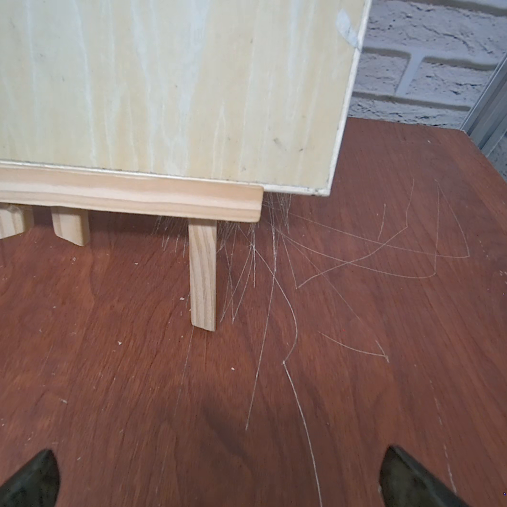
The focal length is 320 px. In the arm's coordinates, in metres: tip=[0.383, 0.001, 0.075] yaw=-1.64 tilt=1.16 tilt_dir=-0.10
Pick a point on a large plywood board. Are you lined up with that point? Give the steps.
Large plywood board: at (200, 89)
Where the gripper would land, going straight down: (212, 504)
Offset right in the image: about -0.015 m
Offset up in the image: about 0.114 m
Image right, in the arm's axes = (cos(yaw), sin(yaw)) = (cos(-1.64), sin(-1.64)) = (-0.069, -0.998)
Image up, in the arm's axes = (-sin(yaw), cos(yaw)) = (0.998, -0.069)
Move = offset right * image right + offset up * image up = -0.015 * (-0.069, -0.998) + 0.114 * (0.998, -0.069) = (0.115, 0.007) m
Goal = tip + move = (0.383, 0.001) + (0.115, 0.007) = (0.498, 0.008) m
Length of the move = sqrt(0.115^2 + 0.007^2) = 0.115 m
Lined up (within 0.02 m)? 0.115 >= 0.02, so no
